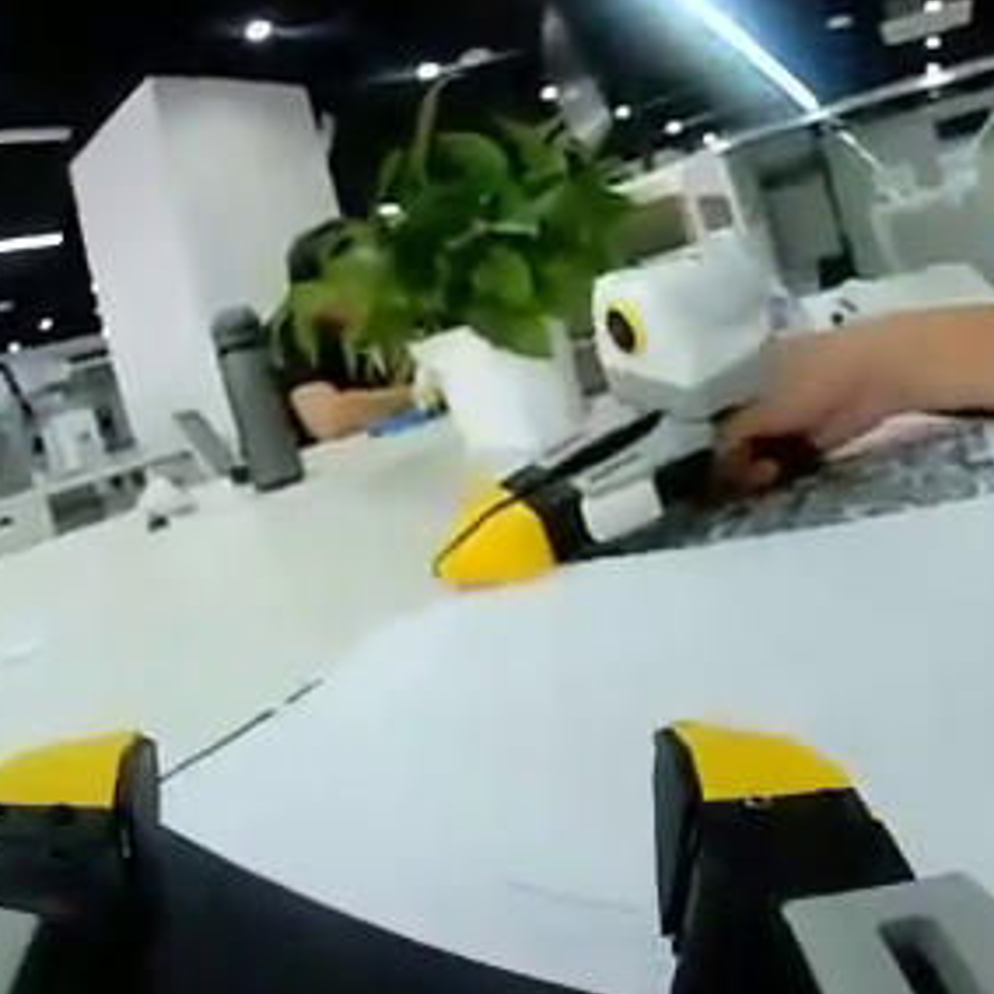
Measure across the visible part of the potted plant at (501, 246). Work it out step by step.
Actual span ≈ 28.3 cm
Edge pixels: (428, 370), (568, 135)
Span in the image = sqrt((568 - 428)^2 + (370 - 135)^2) = 274 px
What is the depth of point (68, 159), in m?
4.497
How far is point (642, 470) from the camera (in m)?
0.311
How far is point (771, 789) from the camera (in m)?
0.083
